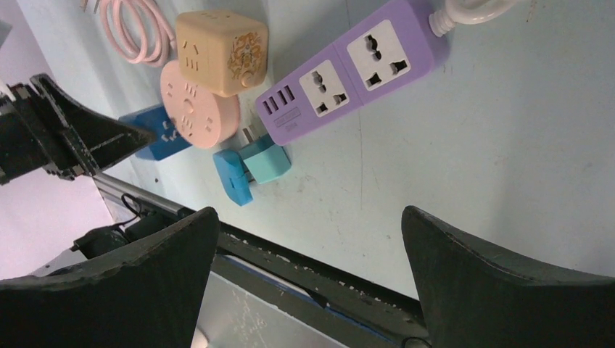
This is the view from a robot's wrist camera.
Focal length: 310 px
**Question:** Should the gripper move to the right or to the left in order to line up with the pink round socket?
A. right B. left
**Answer:** B

**Question:** On the image's horizontal axis, does the purple power strip fall left or right of the tan cube adapter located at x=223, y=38?
A. right B. left
**Answer:** A

**Question:** With respect to the pink round socket, does the tan cube adapter appear down or up in the frame?
A. down B. up
**Answer:** B

**Question:** Assess: does a 7 centimeters forward motion of the gripper take the fingertips past the tan cube adapter?
A. No B. Yes
**Answer:** A

**Question:** to bring the purple power strip to the pink round socket, closer to camera or farther from camera?
A. farther B. closer
**Answer:** A

